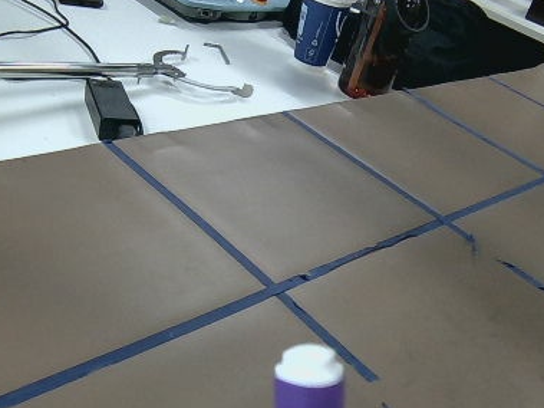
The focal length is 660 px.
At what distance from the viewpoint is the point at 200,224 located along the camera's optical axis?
0.561 metres

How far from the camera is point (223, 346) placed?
1.465 ft

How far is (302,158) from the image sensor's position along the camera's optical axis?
27.81 inches

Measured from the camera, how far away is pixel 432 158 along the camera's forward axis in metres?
0.786

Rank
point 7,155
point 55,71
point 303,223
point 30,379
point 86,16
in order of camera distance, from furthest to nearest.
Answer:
point 86,16 → point 55,71 → point 7,155 → point 303,223 → point 30,379

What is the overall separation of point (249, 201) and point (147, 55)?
1.636 ft

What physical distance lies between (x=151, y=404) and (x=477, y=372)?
244 mm

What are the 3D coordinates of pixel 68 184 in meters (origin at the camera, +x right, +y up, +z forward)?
(-0.173, 0.016, 0.565)

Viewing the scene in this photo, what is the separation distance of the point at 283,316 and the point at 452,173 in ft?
1.185

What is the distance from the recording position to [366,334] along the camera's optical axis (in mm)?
494

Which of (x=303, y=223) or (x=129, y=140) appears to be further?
(x=129, y=140)

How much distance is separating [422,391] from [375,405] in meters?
0.043

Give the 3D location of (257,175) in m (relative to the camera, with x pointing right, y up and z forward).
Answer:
(-0.014, 0.027, 0.655)

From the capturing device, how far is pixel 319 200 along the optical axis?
643 millimetres

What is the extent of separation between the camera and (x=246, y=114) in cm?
93.7

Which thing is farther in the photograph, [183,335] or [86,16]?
[86,16]

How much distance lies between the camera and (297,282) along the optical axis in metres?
0.527

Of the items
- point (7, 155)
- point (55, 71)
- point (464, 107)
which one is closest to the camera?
point (7, 155)

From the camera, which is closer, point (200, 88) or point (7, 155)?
point (7, 155)

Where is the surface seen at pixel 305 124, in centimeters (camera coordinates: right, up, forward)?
(3.8, 9.3, 78.2)

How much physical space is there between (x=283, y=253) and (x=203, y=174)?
12.9 cm

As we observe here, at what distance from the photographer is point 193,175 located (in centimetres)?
62.6

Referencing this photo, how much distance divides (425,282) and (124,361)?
0.902 ft
